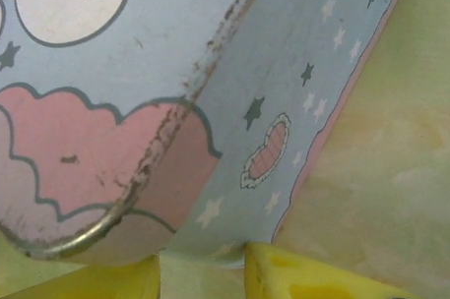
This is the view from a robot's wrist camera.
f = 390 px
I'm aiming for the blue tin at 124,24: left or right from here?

left

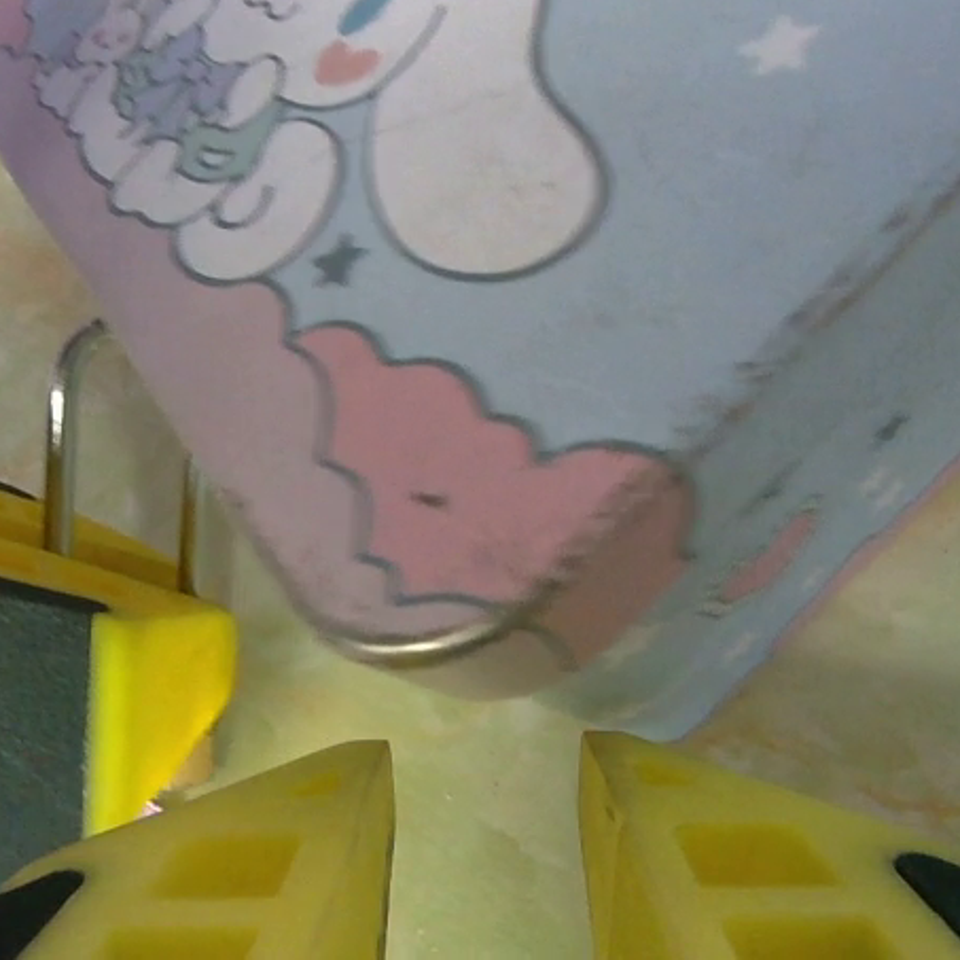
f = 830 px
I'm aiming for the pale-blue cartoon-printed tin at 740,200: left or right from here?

right

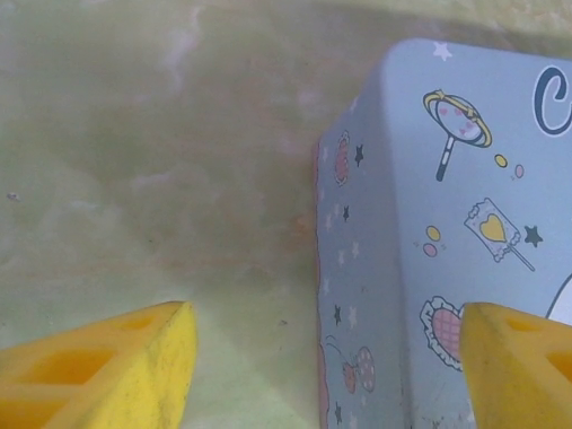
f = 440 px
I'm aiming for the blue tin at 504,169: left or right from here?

right

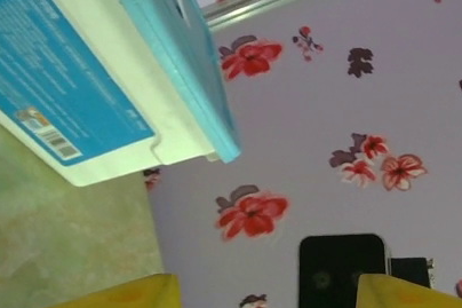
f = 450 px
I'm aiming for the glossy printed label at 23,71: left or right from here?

left

